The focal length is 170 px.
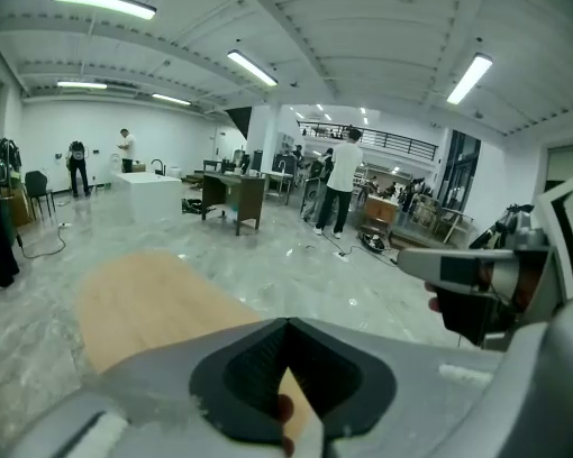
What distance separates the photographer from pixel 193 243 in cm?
170.1

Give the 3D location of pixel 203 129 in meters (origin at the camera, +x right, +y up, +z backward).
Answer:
(-2.746, 3.354, -4.894)

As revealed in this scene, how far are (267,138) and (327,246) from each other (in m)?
3.047

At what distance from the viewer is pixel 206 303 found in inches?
20.59

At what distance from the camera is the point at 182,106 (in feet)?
12.671

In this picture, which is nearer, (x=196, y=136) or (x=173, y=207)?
(x=173, y=207)

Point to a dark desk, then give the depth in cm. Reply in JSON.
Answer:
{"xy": [238, 198], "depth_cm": 188.9}

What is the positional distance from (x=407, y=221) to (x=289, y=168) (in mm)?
3385

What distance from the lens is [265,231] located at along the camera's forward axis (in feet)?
7.635

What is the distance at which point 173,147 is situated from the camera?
4370mm

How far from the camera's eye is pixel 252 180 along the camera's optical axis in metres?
1.952

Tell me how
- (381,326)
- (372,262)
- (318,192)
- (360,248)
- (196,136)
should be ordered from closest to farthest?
(381,326) < (372,262) < (360,248) < (318,192) < (196,136)

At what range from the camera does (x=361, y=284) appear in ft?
5.142

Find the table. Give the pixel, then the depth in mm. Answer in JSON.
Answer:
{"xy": [148, 301], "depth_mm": 456}

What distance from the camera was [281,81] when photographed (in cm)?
278.5

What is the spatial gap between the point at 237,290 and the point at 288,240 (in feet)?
3.629

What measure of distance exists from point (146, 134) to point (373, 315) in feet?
20.173

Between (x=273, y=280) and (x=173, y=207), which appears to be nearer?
(x=273, y=280)

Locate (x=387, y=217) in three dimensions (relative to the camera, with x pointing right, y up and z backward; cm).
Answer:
(184.9, 22.2, -287.9)
